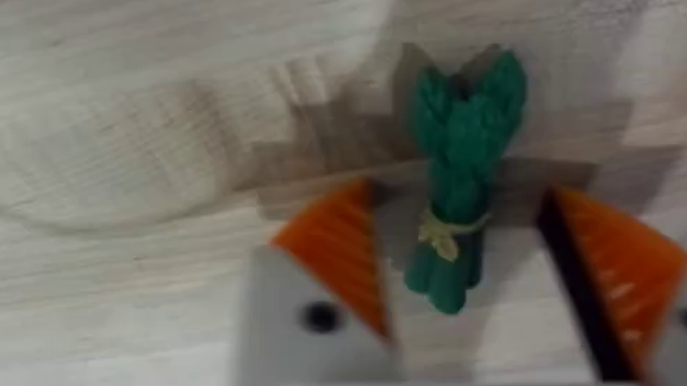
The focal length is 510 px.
The small dark green toy vegetable at 459,193 is how far from the camera in centimeters?
=> 16.7 cm
Hey, which is nearer the camera, the spot at 539,306 or the spot at 655,74?
=> the spot at 655,74
What's the depth of the spot at 217,109 in this frame in centimeters?
=> 16.8 cm
Estimate the distance between the camera and the spot at 645,90. Report lengths in centimeters.
=> 17.0 cm
Please compute the straight-line distance between the spot at 217,109 and the spot at 414,146. Report lengths in centimeters.
=> 6.8 cm
Is the camera closer to the spot at 414,146 than to the spot at 58,376? True or false?
=> true
